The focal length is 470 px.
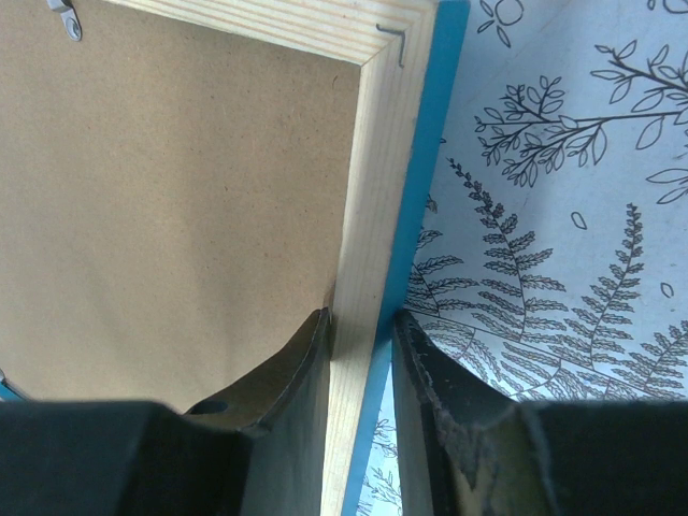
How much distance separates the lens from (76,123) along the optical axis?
176 millimetres

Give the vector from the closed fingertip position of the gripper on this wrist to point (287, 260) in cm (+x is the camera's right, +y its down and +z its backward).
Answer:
(-2.4, -1.9, -0.4)

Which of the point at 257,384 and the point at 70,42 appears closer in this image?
the point at 257,384

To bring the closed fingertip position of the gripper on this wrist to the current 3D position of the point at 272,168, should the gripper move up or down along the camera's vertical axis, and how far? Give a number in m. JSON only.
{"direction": "up", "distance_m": 0.046}

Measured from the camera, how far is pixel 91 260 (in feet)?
0.717

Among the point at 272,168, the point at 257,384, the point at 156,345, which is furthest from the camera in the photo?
the point at 156,345

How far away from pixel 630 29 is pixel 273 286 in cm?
12.2

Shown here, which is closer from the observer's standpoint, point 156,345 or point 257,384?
point 257,384

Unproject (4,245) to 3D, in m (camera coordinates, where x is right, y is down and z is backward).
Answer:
(-0.186, -0.007, -0.262)

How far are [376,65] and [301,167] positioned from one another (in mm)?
38

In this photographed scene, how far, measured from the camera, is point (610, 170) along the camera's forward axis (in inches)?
3.98

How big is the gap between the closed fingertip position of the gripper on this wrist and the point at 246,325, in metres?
0.054

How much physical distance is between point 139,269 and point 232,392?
13.6 cm

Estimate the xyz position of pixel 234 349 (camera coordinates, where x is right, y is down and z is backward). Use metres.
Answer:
(-0.045, 0.038, -0.193)

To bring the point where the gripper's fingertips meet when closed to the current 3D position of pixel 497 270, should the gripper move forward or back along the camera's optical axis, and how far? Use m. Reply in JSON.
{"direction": "back", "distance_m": 0.023}

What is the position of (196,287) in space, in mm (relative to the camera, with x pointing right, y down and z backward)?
(-58, 12, -185)

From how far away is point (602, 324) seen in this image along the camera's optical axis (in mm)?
117

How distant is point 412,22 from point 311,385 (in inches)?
3.07

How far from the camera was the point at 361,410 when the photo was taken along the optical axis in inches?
6.47

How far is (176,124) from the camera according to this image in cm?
14.9

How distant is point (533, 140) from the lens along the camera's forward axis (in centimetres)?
10.7

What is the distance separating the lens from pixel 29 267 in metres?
0.259

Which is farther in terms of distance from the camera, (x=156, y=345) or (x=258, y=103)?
(x=156, y=345)

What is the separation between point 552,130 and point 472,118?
0.019 meters

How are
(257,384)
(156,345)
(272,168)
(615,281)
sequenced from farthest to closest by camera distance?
(156,345) > (272,168) > (615,281) > (257,384)

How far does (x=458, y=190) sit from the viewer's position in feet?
0.400

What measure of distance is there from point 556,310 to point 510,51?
0.067m
